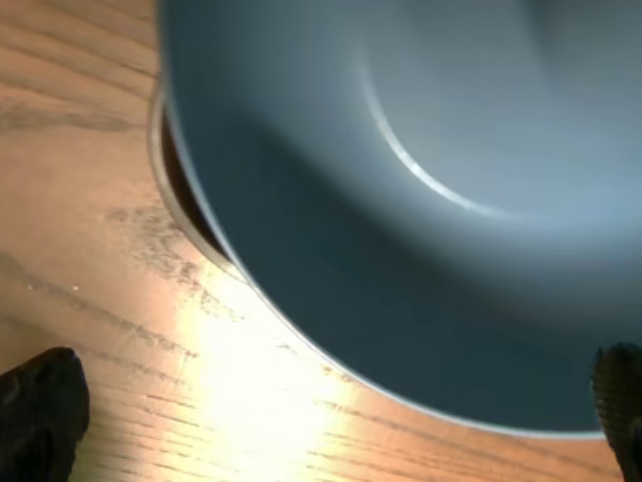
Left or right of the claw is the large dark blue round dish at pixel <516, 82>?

right

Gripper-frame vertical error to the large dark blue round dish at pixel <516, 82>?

0.029 m up

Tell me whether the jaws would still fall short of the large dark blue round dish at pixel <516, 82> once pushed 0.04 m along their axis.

yes

